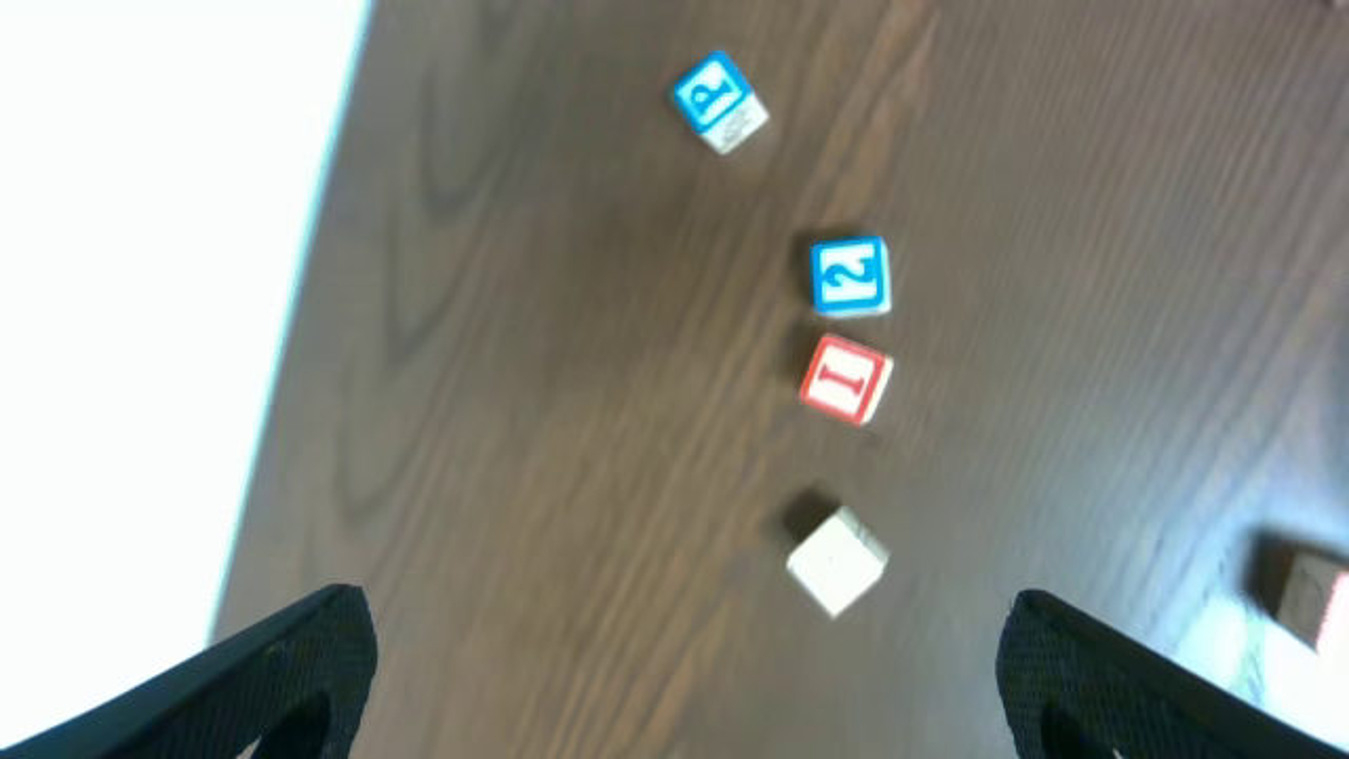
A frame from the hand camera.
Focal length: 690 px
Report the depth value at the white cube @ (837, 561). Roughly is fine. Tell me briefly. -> 29 cm from the camera.
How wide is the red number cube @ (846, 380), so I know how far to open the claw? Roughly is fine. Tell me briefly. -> Best guess: 3 cm.
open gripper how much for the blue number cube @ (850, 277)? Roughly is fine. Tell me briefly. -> Looks like 3 cm.
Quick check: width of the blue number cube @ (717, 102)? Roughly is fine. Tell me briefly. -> roughly 3 cm
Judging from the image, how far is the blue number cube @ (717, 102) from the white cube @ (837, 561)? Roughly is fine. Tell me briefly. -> ~21 cm
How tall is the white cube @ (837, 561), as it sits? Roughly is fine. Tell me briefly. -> I'd say 3 cm.
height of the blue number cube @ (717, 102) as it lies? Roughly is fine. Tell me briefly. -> I'd say 3 cm.
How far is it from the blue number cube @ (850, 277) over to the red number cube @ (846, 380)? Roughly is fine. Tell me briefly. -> roughly 4 cm
